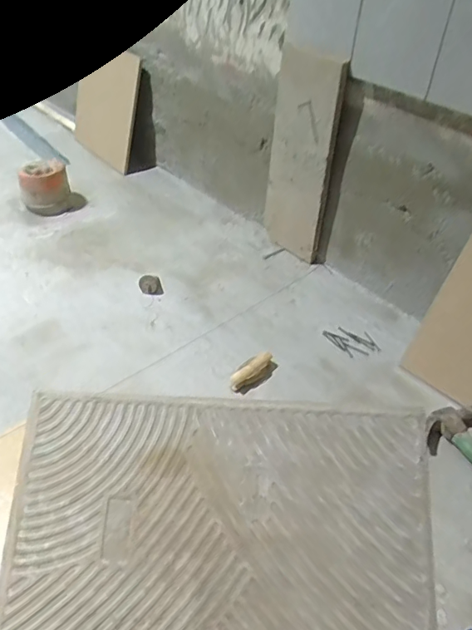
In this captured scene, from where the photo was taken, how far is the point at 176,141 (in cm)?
128.5

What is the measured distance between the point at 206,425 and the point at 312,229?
74.9 centimetres

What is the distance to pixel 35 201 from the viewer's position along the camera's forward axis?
1.154m

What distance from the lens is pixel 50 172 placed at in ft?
3.765

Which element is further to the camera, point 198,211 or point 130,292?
point 198,211

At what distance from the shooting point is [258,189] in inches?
44.56

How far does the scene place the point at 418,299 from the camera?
0.946 meters

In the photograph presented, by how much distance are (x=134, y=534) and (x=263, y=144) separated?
885 mm

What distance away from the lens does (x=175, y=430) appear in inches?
14.72

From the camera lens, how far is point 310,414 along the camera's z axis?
369 mm

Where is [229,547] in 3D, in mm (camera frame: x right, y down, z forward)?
(-4, 160, 345)

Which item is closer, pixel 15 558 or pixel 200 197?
pixel 15 558

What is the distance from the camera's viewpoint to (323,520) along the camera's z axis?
34.3 centimetres

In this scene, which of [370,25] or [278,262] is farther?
[278,262]

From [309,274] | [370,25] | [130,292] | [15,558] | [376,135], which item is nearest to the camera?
[15,558]

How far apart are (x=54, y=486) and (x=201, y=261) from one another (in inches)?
30.76

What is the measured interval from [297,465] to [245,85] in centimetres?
90.6

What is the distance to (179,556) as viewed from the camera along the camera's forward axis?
34.7 centimetres

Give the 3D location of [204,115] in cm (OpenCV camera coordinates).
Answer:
(-7.5, -46.8, 117.0)

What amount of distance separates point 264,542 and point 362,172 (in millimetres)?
751

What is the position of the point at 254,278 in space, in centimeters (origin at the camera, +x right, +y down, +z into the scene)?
(4.0, -7.7, 106.0)

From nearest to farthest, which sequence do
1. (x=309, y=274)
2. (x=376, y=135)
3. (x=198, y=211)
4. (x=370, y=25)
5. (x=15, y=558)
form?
(x=15, y=558) → (x=370, y=25) → (x=376, y=135) → (x=309, y=274) → (x=198, y=211)

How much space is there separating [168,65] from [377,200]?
0.625 m
